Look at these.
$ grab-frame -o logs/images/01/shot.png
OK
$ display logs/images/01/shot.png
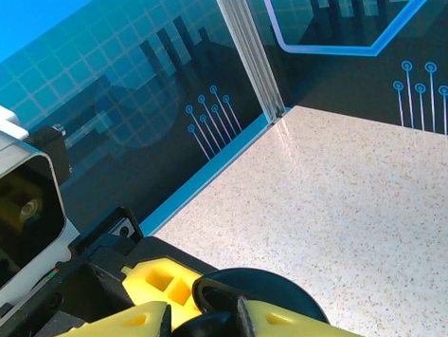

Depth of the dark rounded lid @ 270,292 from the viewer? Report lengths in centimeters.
11.1 centimetres.
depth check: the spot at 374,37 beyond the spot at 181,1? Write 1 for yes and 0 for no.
0
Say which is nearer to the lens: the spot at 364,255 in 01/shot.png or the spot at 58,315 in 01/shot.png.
The spot at 58,315 in 01/shot.png.
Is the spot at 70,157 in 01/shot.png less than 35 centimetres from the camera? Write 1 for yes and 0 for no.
0
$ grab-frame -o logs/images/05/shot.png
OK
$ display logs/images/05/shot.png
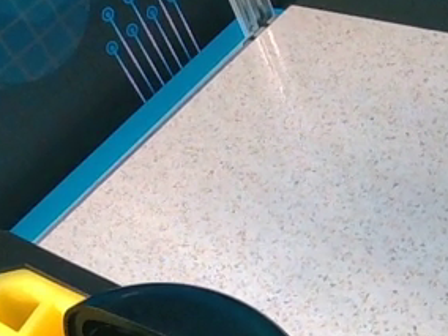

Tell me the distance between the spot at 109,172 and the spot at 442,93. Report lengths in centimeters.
38.7 centimetres.
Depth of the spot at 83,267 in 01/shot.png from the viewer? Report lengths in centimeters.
15.1 centimetres.
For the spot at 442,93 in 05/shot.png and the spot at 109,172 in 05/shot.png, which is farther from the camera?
The spot at 109,172 in 05/shot.png.
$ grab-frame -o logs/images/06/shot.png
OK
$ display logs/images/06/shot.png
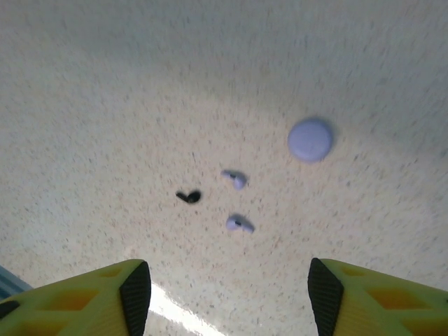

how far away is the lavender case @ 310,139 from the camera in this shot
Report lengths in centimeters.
30.6 centimetres.
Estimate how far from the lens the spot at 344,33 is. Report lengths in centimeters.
33.8 centimetres.
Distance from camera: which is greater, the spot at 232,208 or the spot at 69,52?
The spot at 69,52.
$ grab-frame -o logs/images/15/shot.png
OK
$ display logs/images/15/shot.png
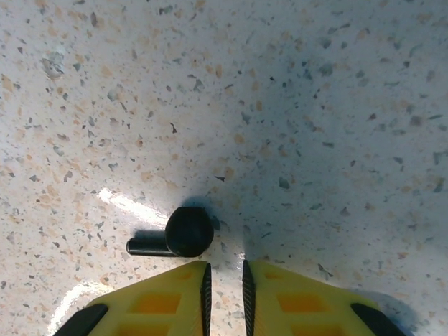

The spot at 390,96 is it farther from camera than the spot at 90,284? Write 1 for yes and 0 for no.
0
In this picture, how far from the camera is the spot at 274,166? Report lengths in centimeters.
8.7 centimetres.
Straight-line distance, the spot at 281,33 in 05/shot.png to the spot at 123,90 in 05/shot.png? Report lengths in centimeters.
22.1 centimetres.
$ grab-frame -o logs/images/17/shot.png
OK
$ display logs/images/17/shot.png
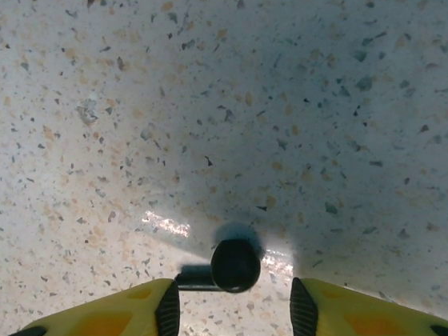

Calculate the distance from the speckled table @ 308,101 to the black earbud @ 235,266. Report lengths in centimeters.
5.3 centimetres.
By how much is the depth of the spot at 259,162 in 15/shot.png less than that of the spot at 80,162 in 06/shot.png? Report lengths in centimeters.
30.5 centimetres.
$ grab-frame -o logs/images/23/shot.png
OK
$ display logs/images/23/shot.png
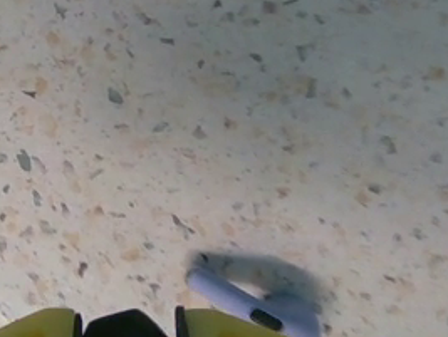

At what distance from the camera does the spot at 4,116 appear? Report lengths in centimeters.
14.9 centimetres.
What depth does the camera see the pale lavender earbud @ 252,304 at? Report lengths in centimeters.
15.2 centimetres.
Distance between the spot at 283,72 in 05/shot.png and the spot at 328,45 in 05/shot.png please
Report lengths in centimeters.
6.4 centimetres.
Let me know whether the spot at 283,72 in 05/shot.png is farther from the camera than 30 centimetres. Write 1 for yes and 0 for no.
1
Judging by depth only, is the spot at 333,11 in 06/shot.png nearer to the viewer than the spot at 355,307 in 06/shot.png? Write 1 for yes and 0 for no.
0
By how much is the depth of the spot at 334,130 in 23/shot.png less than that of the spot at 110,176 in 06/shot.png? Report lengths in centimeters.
22.1 centimetres.
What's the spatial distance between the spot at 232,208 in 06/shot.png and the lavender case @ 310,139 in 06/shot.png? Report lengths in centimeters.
12.1 centimetres.
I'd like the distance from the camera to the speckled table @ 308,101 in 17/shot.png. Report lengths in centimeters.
8.4 centimetres.
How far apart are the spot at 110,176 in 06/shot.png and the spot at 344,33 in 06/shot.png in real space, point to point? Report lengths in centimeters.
35.7 centimetres.
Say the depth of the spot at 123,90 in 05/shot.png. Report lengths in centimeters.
83.2 centimetres.
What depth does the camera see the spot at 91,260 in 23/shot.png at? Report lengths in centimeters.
15.8 centimetres.
